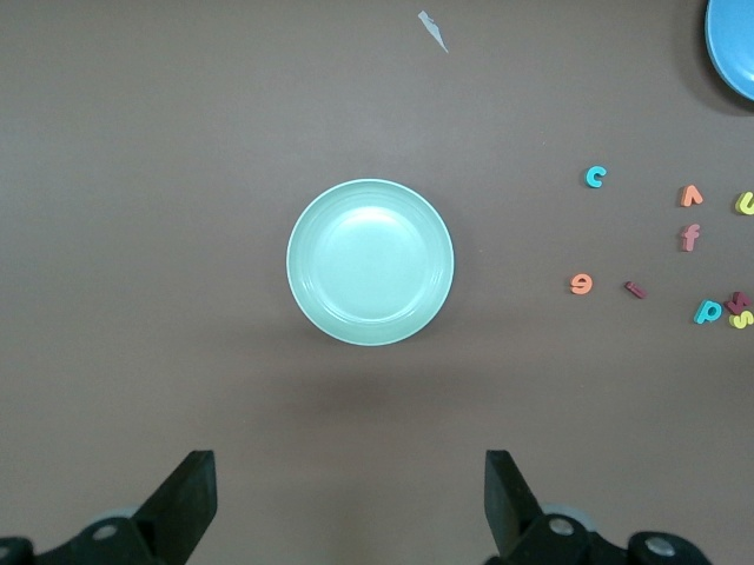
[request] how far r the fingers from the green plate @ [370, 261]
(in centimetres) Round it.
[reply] roughly 40 centimetres
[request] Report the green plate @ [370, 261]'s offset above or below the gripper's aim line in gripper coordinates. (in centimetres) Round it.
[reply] 6 centimetres up
